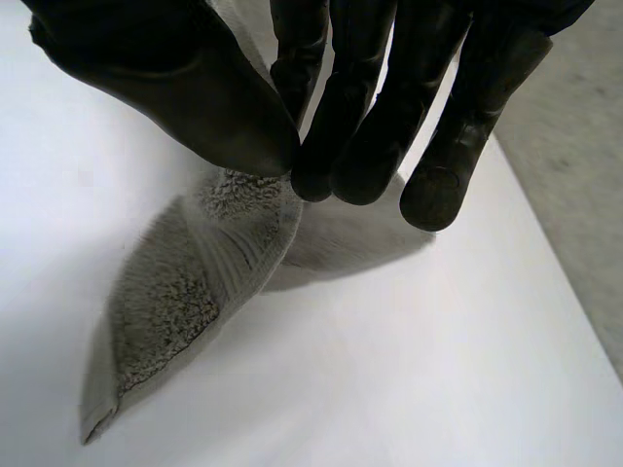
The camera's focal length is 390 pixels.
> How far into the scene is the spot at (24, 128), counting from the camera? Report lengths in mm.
238 millimeters.
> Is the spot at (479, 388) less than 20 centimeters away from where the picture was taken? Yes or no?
no
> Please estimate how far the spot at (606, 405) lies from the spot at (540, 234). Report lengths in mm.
274 millimeters
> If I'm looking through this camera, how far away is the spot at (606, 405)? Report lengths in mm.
That's 564 millimeters.
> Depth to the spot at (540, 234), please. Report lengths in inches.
Approximately 26.2 inches.
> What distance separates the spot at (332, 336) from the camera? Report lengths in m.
Roughly 0.308 meters.
